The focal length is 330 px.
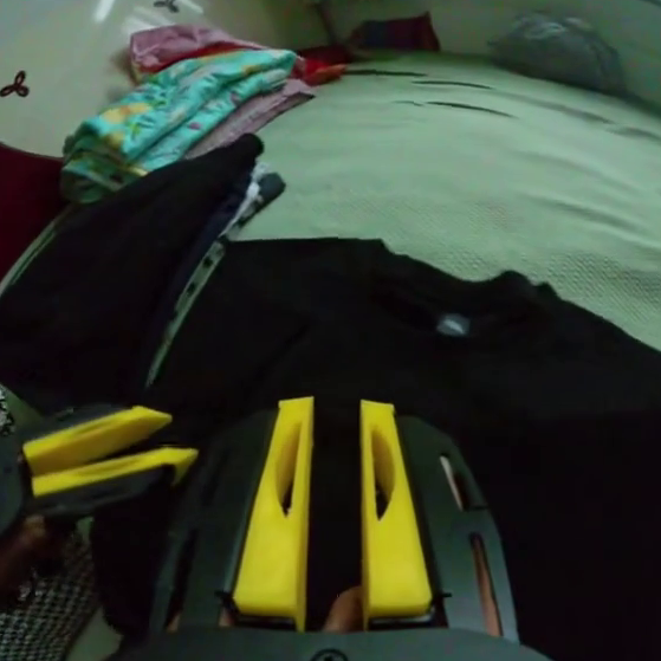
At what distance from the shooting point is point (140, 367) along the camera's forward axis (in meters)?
0.350

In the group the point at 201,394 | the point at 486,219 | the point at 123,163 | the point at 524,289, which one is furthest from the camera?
the point at 123,163

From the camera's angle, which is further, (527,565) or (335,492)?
(335,492)

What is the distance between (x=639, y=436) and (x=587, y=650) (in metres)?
0.168

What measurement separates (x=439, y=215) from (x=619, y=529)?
378 millimetres

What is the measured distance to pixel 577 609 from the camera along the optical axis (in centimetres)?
12.8

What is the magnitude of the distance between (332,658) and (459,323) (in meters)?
0.275

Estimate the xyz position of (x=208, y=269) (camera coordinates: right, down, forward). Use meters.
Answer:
(-0.160, -0.087, 0.431)

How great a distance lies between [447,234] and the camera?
0.373m

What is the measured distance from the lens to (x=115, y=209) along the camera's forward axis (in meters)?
0.432

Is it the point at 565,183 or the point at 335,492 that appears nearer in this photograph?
the point at 335,492

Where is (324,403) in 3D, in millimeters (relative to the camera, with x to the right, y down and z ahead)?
(-5, 61, 274)

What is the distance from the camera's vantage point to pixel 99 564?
24.8cm

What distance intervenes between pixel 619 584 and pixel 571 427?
125mm

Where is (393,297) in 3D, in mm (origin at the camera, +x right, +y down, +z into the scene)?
(58, -32, 312)

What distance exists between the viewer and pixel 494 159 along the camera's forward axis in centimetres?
47.9

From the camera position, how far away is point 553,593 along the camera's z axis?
141mm

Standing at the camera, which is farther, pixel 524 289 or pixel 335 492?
pixel 524 289

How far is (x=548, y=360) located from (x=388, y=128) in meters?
0.595

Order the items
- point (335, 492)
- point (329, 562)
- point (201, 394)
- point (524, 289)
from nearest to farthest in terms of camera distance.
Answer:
point (329, 562) < point (335, 492) < point (524, 289) < point (201, 394)

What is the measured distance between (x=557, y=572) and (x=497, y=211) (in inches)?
15.68

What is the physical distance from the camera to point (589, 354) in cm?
23.7

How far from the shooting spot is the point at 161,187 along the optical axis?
1.456 ft
